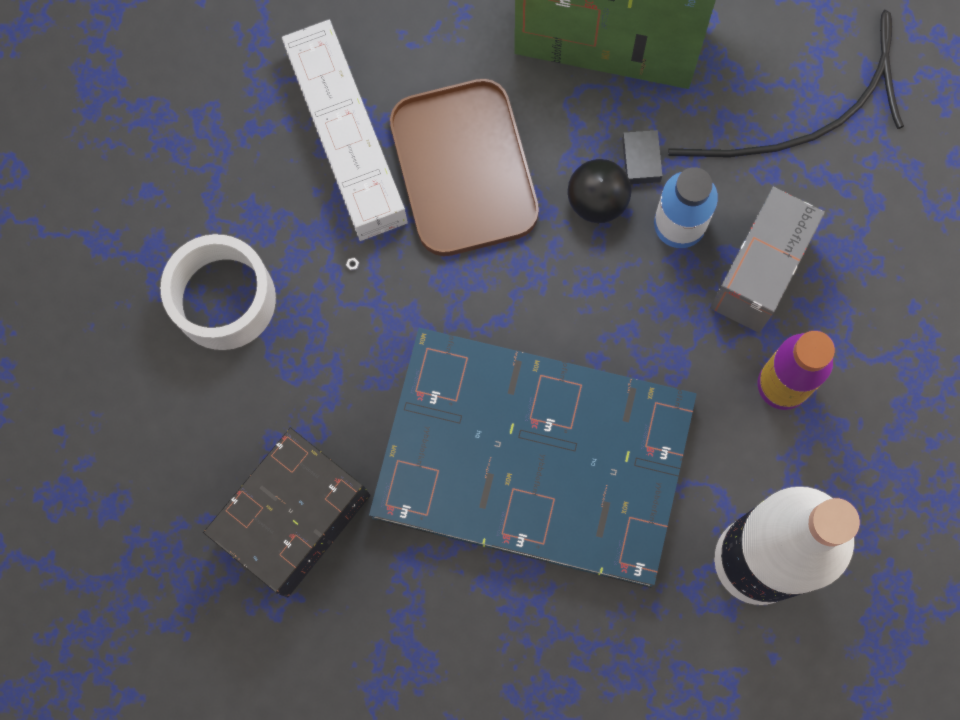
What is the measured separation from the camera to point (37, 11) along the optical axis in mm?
1365

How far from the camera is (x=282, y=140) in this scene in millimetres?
1332

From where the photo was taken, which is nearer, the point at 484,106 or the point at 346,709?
the point at 346,709

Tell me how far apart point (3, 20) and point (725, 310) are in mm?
728

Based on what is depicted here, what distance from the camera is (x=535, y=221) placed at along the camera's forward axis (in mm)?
1298

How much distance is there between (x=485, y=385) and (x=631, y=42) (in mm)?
328

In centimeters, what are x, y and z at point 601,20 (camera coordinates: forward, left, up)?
(124.0, -10.4, 29.2)

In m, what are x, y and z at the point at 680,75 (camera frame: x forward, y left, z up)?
(1.310, -0.182, 0.258)

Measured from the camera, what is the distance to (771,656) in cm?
122.1

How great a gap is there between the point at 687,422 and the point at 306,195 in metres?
0.402

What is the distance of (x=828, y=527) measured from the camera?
37.17 inches

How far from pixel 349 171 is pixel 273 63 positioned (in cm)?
15.1

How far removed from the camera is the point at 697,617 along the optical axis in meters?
1.229

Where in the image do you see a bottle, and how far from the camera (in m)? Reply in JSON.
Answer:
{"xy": [796, 370], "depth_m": 1.160}

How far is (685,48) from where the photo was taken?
4.118 feet

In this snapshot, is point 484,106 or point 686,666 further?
point 484,106

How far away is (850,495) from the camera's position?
124.9 centimetres
